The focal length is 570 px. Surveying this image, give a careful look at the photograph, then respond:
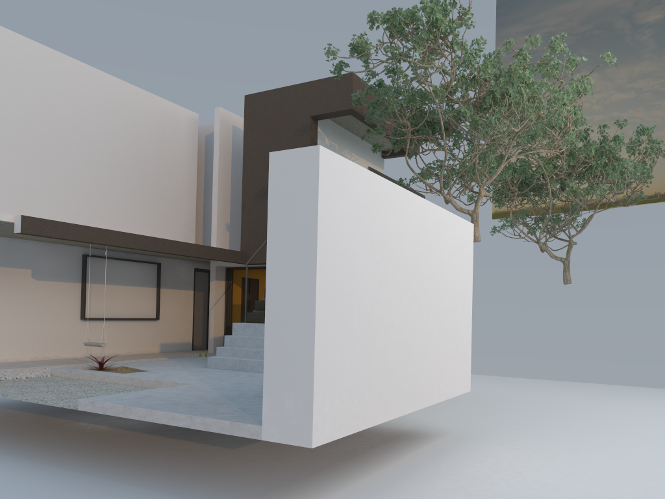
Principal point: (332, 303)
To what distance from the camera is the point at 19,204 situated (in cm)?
1020

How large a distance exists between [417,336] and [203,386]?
105 inches

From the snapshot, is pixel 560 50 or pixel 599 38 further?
pixel 599 38

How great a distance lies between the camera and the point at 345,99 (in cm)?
1147

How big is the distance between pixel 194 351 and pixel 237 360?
5.25 metres

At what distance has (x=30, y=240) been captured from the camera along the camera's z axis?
10391mm

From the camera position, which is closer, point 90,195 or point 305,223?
point 305,223

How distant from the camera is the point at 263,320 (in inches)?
390

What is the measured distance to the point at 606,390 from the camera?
13834 mm

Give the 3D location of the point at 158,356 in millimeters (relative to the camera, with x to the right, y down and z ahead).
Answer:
(-3678, 1110, 12093)

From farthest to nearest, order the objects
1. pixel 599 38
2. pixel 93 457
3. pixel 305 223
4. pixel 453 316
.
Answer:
pixel 599 38
pixel 453 316
pixel 93 457
pixel 305 223

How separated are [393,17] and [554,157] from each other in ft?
26.5

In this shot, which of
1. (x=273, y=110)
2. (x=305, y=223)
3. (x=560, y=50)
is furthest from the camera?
(x=273, y=110)

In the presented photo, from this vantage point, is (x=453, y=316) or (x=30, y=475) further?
(x=453, y=316)

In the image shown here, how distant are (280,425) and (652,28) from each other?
20375mm

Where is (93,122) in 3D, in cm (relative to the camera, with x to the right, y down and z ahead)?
(-480, -363, 1149)

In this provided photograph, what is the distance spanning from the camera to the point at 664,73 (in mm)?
18383

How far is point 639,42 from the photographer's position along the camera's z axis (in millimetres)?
18960

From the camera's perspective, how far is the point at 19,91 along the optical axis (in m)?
10.2

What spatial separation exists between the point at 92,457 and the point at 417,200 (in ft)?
15.2

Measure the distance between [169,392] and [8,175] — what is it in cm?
613

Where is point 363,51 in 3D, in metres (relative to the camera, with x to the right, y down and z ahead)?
(0.44, -3.50, 7.95)

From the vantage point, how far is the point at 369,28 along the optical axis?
896 cm
